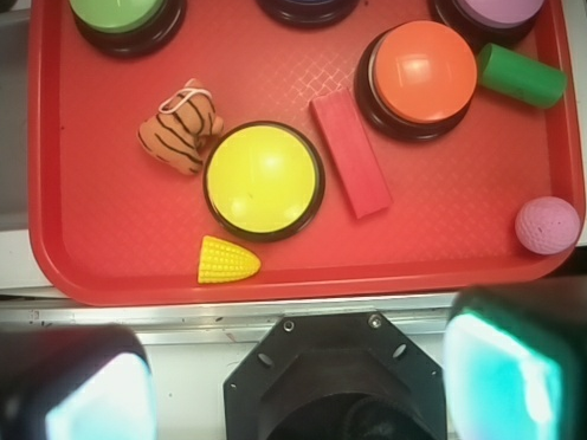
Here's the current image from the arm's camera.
Tell me how far into the scene pixel (371, 95) sits, measured from the camera. (Unit: inches) Roughly is fine. Use a full sentence.
Relative to the camera, pixel (371, 95) sits at a depth of 11 inches.

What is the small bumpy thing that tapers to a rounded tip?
a toy piece of corn

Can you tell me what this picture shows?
A robot's gripper is seen from above near a red tray holding colourful round buttons, blocks, a striped toy, a toy corn piece and a pink ball.

distance from camera to the orange striped plush toy at (179, 129) in inches? Roughly is fine. Use a full sentence.
The orange striped plush toy at (179, 129) lies at roughly 10 inches from the camera.

how far between pixel (420, 259) and the orange striped plush toy at (179, 129)
(Unit: inches) Roughly is fine. Use a full sentence.
Pixel (420, 259) and the orange striped plush toy at (179, 129) are 8 inches apart.

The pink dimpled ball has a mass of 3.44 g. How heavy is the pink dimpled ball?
The pink dimpled ball has a mass of 3.44 g.

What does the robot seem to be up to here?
It seems to be hovering over a tray of assorted objects, perhaps about to pick one up or press a button.

